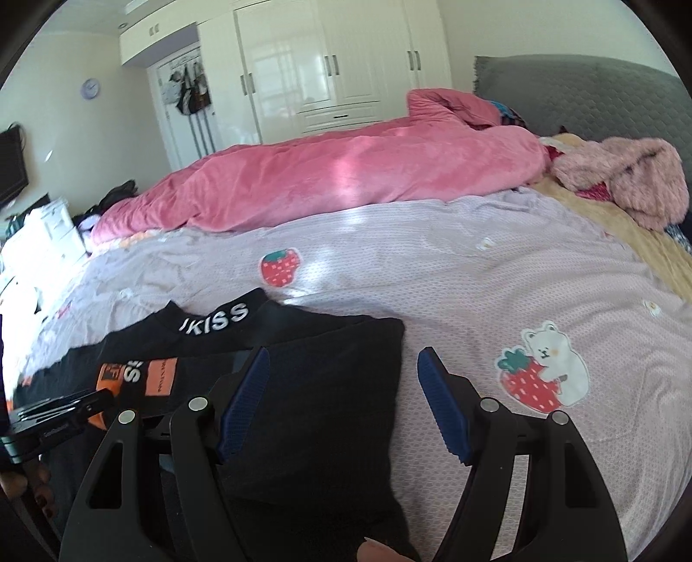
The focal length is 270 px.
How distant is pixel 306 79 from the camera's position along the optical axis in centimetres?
189.0

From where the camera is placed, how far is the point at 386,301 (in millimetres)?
252

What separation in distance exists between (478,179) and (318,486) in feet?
1.653

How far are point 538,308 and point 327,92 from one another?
100.73 inches

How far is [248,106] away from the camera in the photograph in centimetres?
196.8

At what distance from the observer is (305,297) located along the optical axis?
11.06 inches

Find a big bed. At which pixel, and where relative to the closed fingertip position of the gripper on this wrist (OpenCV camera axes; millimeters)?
(433, 277), offset (93, -44, 138)

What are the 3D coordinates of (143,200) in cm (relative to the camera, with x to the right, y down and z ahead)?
(-68.9, -29.0, 69.0)

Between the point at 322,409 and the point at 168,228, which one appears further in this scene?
the point at 168,228

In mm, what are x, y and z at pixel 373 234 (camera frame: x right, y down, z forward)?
(42, -69, 360)

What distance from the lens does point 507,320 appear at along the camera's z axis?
8.55 inches

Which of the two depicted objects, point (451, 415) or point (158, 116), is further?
point (158, 116)

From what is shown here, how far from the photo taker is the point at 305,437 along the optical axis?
15.8 centimetres

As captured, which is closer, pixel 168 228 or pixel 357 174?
pixel 357 174

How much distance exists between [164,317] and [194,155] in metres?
3.337

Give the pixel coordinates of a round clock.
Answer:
(90, 89)

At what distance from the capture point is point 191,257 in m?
0.414

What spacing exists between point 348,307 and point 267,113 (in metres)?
2.530

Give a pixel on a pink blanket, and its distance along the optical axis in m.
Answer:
[346, 182], 0.395 m

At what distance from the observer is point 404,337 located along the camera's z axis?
0.226 m
